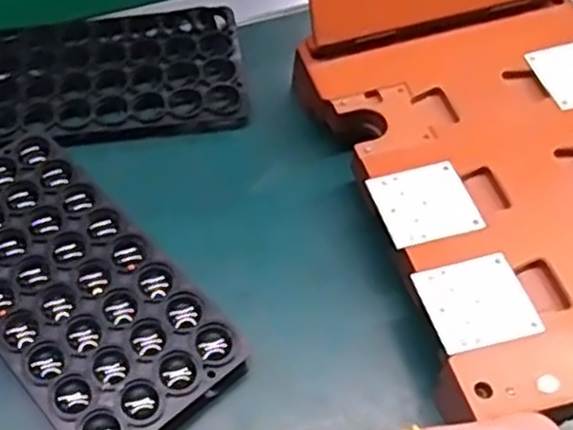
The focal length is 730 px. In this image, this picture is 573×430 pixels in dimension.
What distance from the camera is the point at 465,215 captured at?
0.399m

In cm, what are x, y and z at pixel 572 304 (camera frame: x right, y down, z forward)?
(13.4, 4.4, 37.4)

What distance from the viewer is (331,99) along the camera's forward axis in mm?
439

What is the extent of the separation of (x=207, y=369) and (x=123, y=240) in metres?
0.088

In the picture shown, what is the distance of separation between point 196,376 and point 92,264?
8.6 centimetres

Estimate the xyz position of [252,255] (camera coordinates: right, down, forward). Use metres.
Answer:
(-0.020, 0.024, 0.422)

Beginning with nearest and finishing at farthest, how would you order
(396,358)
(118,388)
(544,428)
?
1. (544,428)
2. (118,388)
3. (396,358)

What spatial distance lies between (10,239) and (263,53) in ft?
0.686

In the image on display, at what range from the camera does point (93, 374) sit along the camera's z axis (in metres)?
0.345

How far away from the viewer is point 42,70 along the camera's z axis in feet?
1.540

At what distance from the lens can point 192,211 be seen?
43.7cm

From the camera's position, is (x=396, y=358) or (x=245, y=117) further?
(x=245, y=117)

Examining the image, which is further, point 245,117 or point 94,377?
point 245,117

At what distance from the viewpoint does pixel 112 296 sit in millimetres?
371

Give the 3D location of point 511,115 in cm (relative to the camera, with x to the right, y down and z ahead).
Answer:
(12.2, -5.4, 44.0)

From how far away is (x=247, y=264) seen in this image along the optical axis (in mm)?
419

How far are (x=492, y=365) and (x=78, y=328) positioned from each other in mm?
200

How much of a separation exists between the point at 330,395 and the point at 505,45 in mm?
236

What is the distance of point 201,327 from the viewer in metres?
0.363

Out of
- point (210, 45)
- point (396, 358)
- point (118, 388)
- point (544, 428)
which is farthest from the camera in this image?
point (210, 45)

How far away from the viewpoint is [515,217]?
40.1 cm

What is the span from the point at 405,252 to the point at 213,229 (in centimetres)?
11.3

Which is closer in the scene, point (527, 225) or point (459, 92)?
point (527, 225)
